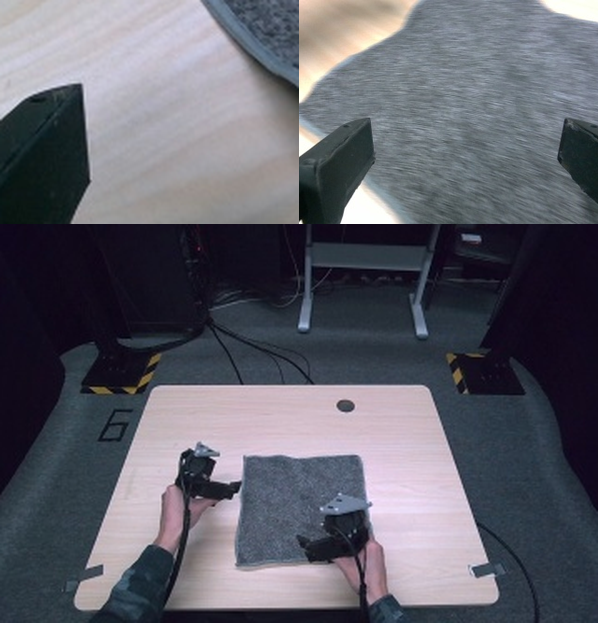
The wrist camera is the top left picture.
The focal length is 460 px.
Along the camera's viewing axis, the point at 231,149 is 5.9 inches out.
Relative to the camera, the point at 44,38 sits at a depth of 6.7 inches.
The real-world distance between the point at 44,38 and the point at 208,120 is approximately 2.6 inches.
The point at 9,197 and the point at 260,162 sit about 3.7 inches from each other.
